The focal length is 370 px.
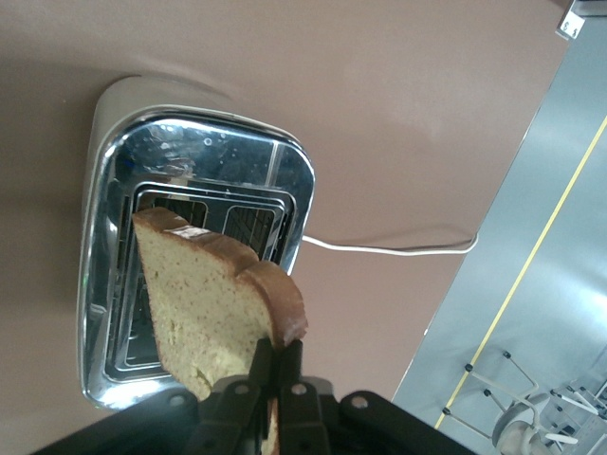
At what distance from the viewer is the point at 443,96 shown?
0.54m

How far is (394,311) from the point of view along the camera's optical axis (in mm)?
725

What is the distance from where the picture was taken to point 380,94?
1.606 ft

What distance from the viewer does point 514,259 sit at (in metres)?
2.69

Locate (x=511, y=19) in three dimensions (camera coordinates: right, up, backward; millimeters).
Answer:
(303, 309, -535)

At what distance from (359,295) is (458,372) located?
9.573 feet

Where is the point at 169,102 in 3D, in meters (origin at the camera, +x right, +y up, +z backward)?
(-0.086, 0.080, -0.231)

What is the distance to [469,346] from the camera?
2.96 m

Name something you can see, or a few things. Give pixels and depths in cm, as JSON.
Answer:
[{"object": "bread", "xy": [205, 302], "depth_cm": 19.6}, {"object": "toaster", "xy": [199, 152], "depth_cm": 22.8}]

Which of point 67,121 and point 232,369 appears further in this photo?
point 67,121

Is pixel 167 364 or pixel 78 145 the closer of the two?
pixel 167 364

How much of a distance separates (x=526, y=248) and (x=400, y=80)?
2.72 metres

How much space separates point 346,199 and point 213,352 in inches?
14.86

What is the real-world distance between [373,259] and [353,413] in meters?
0.53

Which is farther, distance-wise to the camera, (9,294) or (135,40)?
(9,294)

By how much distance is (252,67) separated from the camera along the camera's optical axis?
0.40 meters

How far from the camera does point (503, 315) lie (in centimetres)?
299.6

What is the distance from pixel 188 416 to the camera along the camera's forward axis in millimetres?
107
